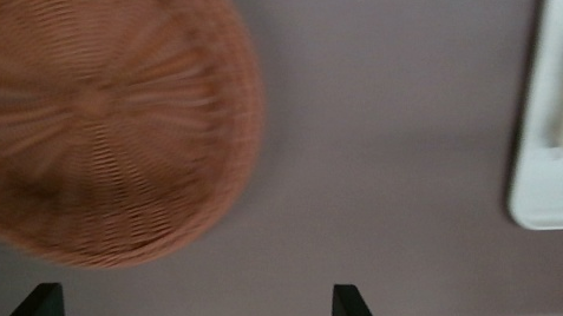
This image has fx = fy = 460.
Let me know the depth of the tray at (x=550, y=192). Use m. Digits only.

0.458

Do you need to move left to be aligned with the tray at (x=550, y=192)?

No.

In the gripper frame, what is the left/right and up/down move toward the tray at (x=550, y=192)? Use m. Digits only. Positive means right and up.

[0.331, -0.044]

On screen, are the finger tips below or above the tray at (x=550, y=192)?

Below.

